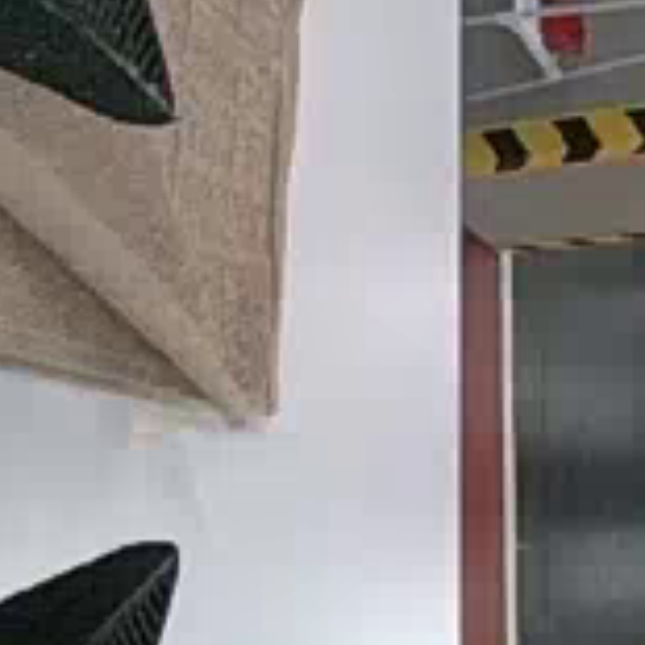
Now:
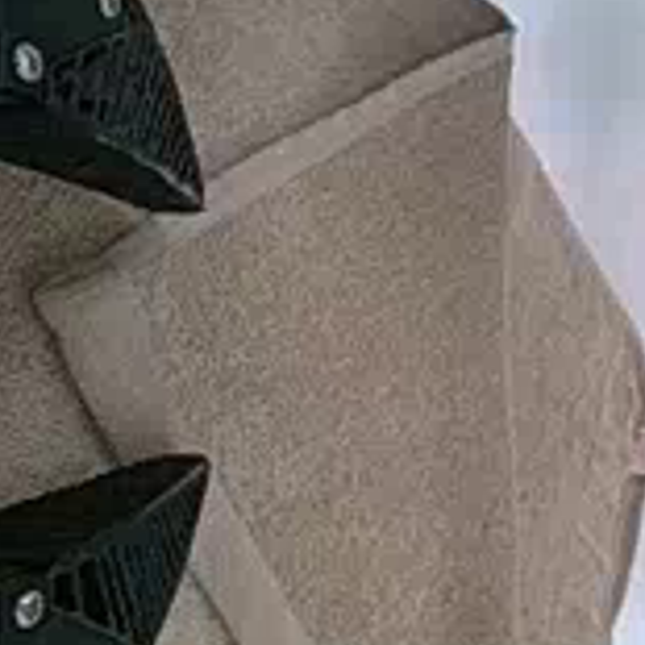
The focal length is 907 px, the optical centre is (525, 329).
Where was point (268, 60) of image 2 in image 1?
out of view
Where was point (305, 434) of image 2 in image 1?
out of view
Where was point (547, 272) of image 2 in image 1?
out of view
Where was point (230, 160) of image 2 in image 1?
out of view
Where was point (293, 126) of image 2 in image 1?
out of view
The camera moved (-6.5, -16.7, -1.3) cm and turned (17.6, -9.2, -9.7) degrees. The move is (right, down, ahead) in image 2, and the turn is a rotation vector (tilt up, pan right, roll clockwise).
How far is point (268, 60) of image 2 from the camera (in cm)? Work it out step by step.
Match in image 1: out of view, so can't triangulate
Depth by eye ≈ 24.0 cm
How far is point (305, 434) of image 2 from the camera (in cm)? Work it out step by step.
Match in image 1: out of view, so can't triangulate
Depth by eye ≈ 24.5 cm
